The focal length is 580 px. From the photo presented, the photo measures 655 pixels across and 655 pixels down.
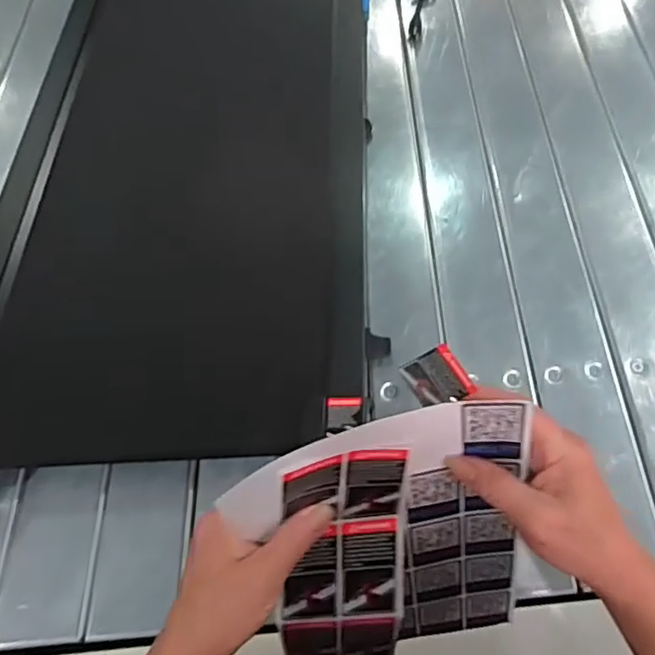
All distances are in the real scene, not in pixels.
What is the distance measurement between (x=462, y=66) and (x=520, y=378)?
57.6 centimetres

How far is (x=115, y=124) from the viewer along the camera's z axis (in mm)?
948

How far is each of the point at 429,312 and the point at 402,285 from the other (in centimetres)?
5.5

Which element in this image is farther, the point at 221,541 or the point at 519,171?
the point at 519,171

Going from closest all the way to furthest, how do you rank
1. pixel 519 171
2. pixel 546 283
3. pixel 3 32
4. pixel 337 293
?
pixel 337 293 → pixel 546 283 → pixel 519 171 → pixel 3 32

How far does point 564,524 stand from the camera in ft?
1.033

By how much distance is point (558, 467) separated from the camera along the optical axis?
322 mm

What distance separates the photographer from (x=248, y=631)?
13.56 inches

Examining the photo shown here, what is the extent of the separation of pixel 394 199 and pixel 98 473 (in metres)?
0.518

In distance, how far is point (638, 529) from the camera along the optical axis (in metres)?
0.613

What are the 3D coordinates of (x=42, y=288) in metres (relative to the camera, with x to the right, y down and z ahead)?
(-0.370, -0.055, 0.829)

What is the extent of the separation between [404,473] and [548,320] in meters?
0.459

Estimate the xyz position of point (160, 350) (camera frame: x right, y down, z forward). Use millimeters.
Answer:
(-266, 34, 1005)

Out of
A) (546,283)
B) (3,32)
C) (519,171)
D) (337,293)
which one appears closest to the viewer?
(337,293)

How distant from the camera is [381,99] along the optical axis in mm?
941

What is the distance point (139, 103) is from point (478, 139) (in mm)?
555

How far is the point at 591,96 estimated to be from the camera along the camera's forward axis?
0.880 m

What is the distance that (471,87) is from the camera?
927mm

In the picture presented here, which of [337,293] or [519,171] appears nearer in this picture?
[337,293]

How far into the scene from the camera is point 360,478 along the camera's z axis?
1.149 feet

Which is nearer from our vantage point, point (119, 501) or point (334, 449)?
point (334, 449)

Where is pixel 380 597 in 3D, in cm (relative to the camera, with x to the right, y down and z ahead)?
(3.6, 17.0, 38.8)

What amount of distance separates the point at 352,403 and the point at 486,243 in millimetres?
312
